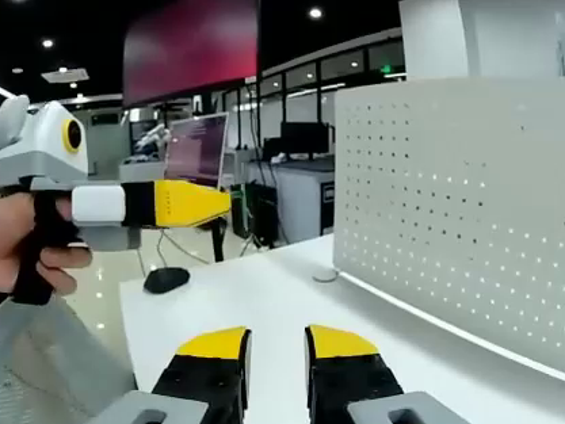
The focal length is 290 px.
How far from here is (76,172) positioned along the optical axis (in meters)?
0.177

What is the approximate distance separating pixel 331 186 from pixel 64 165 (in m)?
2.370

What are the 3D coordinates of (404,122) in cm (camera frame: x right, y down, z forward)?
(18.7, -13.4, 39.4)

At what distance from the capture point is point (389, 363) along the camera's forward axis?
12.78 inches

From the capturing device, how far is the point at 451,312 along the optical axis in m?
0.365

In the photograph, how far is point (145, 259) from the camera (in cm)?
242.5

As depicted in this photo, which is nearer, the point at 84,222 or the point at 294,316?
the point at 84,222

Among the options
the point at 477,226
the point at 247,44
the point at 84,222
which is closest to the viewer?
the point at 84,222

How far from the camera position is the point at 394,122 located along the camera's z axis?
40.8 cm

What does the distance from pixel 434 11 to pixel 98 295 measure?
3.853 m

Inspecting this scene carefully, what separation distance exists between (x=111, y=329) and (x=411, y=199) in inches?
69.86

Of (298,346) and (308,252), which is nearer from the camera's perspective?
(298,346)

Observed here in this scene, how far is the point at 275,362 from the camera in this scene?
13.58 inches

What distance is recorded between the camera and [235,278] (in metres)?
0.581

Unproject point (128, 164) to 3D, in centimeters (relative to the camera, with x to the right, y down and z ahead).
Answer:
(-221.7, -65.5, 364.7)

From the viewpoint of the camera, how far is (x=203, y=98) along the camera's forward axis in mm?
830

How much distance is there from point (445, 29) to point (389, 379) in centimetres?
295.2

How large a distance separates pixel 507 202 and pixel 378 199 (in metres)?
0.224

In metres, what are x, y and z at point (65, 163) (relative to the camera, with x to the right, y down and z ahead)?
(-0.155, -0.032, 0.160)

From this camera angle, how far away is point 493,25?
169.1cm

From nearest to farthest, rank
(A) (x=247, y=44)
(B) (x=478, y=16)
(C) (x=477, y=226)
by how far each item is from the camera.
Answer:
(C) (x=477, y=226), (A) (x=247, y=44), (B) (x=478, y=16)

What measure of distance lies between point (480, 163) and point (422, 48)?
267.2cm

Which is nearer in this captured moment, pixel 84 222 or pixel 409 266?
pixel 84 222
